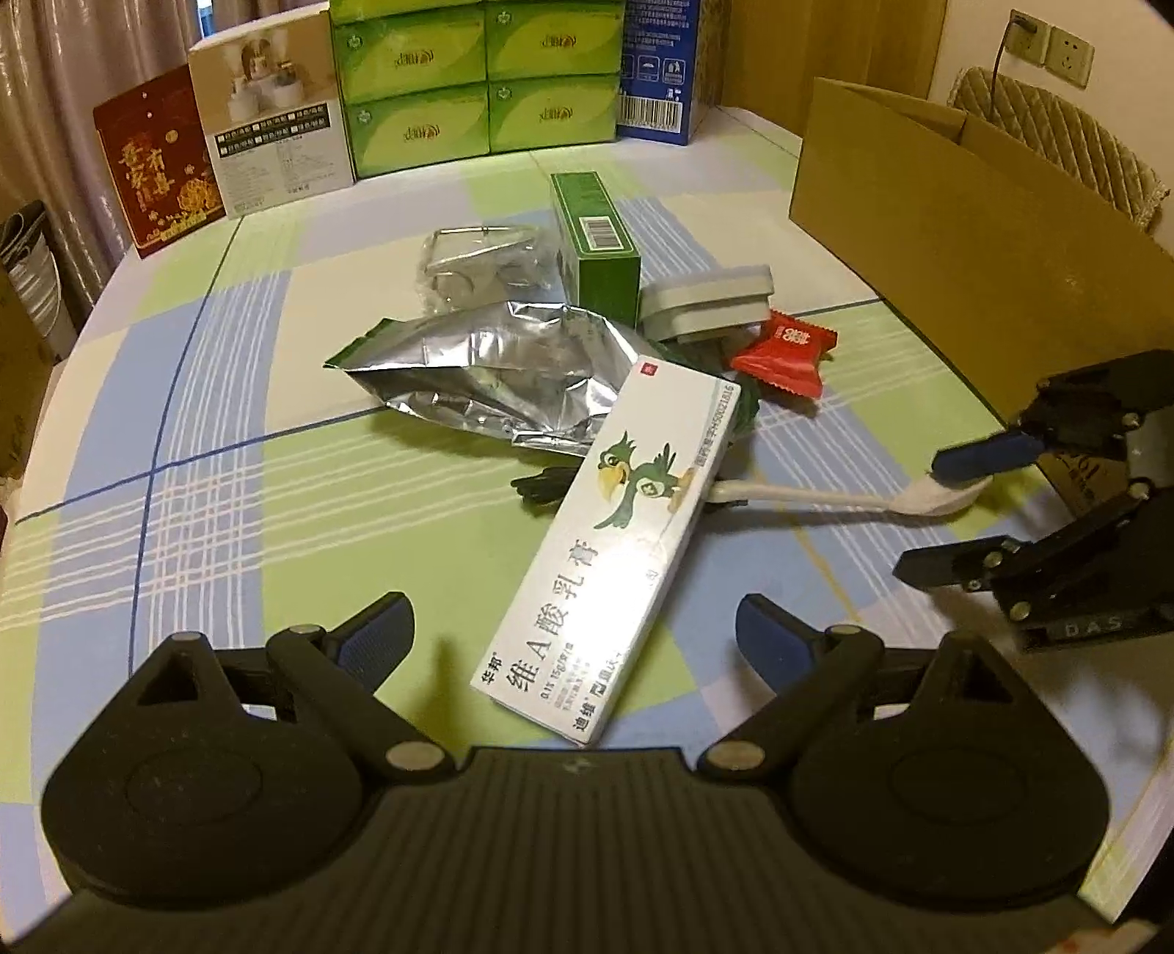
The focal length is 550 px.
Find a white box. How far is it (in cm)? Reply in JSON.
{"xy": [564, 647], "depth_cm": 14.9}
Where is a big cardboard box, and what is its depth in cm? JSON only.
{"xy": [1009, 263], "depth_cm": 21.2}
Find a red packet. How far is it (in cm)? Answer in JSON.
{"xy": [789, 349], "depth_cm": 25.3}
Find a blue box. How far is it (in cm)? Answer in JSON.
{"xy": [674, 41], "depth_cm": 40.7}
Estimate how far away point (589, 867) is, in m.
0.04
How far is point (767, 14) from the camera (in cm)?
51.6
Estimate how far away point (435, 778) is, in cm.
5.8
